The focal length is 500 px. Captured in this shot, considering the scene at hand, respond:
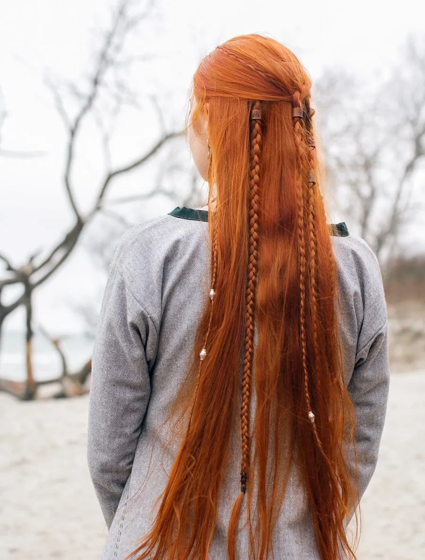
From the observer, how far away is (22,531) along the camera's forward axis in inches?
117

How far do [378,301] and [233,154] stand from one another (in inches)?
14.8

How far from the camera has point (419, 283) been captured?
13320 mm

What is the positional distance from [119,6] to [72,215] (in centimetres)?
282

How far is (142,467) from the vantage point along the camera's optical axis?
0.88 meters

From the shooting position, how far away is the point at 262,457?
0.82m

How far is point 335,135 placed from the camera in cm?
988

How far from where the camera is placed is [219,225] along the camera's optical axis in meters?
0.83

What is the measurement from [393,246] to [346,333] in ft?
40.9

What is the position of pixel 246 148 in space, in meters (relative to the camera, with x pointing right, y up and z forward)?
(0.06, 0.22, 0.82)

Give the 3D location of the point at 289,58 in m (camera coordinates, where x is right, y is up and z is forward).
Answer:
(0.13, 0.38, 0.85)

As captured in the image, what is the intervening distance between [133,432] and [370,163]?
12109 mm

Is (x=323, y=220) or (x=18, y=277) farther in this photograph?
(x=18, y=277)

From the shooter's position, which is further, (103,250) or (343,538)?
(103,250)

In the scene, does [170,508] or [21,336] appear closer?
[170,508]

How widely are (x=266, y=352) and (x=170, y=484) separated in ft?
0.88

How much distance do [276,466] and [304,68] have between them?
698mm

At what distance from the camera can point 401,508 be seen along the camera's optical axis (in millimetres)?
3291

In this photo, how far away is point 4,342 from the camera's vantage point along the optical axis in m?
21.6

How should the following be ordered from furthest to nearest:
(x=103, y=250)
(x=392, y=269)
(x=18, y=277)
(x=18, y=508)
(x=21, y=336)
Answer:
(x=21, y=336) > (x=392, y=269) > (x=103, y=250) > (x=18, y=277) > (x=18, y=508)

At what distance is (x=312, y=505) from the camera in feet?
2.81

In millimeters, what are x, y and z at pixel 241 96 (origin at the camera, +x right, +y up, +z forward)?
(48, 306, 829)

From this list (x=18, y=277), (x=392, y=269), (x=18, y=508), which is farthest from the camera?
(x=392, y=269)
